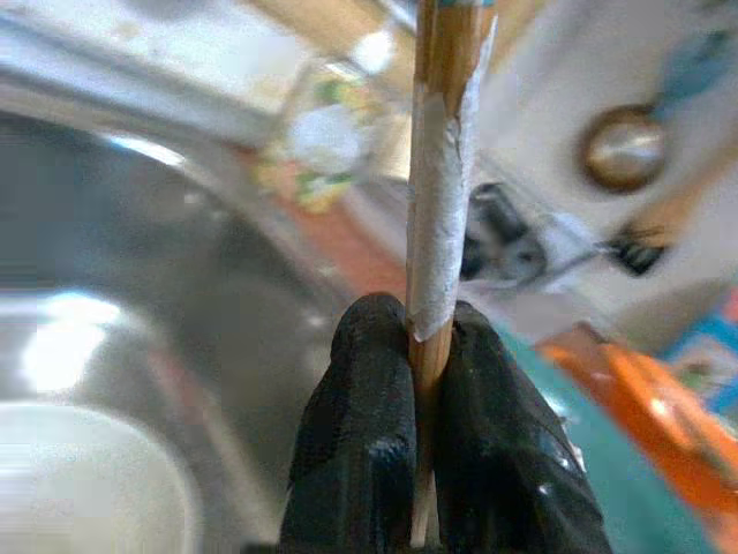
Operator: Does pixel [281, 252] lie farther from the camera than pixel [413, 365]? (Y/N)
Robot: Y.
Operator: What depth does the camera see pixel [232, 206] at? Reply in plain English.
Robot: Pixel [232, 206] is at a depth of 34.5 cm.
Operator: hey which is further back, pixel [21, 451] or the chopsticks seen at [444, 173]
Reply in plain English.
Robot: Seen from the camera, of pixel [21, 451] and the chopsticks seen at [444, 173] the further one is pixel [21, 451].
Operator: Depth estimate for pixel [122, 106], please. Reply in plain English.
Robot: Pixel [122, 106] has a depth from the camera of 34.3 cm.
Operator: What's the z-distance of pixel [300, 268] from the camera? Reply in plain English.
Robot: The camera sees pixel [300, 268] at a depth of 33.2 cm.
Operator: Compute the depth of pixel [133, 306] in camera coordinates. Reply in plain English.
Robot: Seen from the camera, pixel [133, 306] lies at a depth of 36.9 cm.
Operator: how far is the chopsticks seen at [444, 173] from pixel [122, 106] in real life
Reply in plain English.
Robot: Measured point to point, pixel [122, 106] and the chopsticks seen at [444, 173] are 35.9 cm apart.
